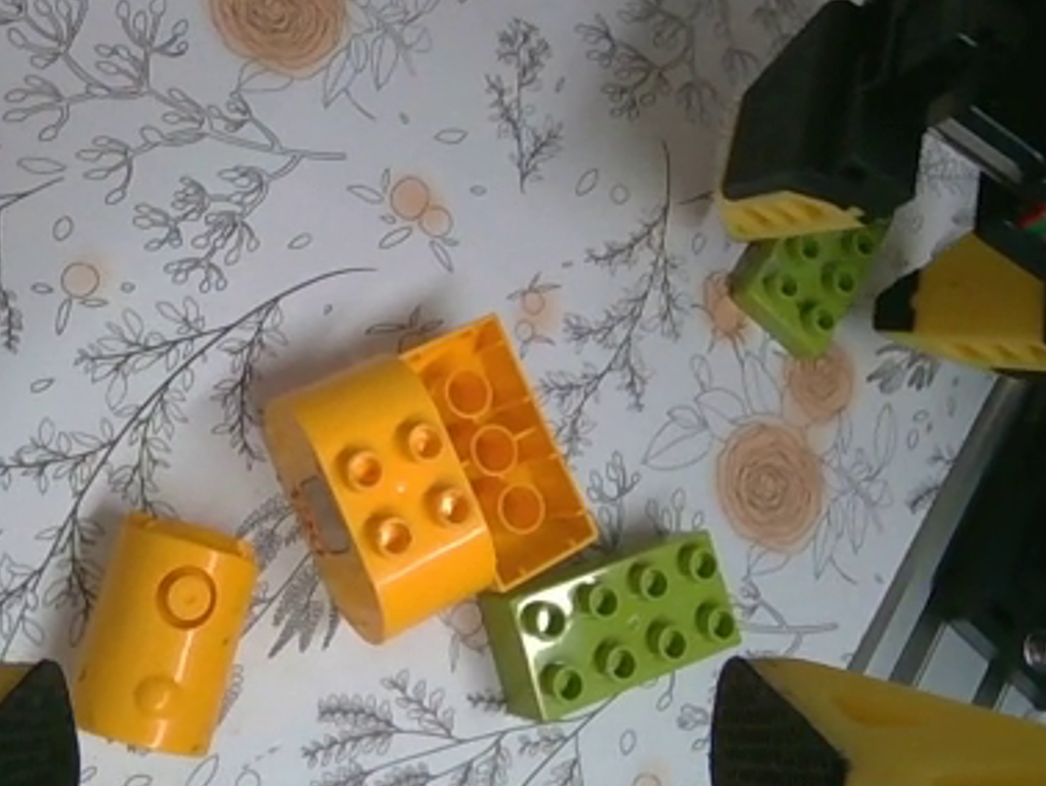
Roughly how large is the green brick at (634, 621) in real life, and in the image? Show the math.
Real span ~ 6.6 cm
Edge pixels: (495, 664), (726, 594)
Span in pixels = sqrt((726 - 495)**2 + (664 - 594)**2) = 241 px
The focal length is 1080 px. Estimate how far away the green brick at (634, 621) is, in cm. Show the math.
Depth = focal length * real span / span in pixels = 1080 * 6.6 / 241 = 29.6 cm
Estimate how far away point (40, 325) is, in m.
0.264
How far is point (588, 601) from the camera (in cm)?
27.2
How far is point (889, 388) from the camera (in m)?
0.349
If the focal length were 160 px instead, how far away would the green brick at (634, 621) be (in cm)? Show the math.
Depth = focal length * real span / span in pixels = 160 * 6.6 / 241 = 4.4 cm
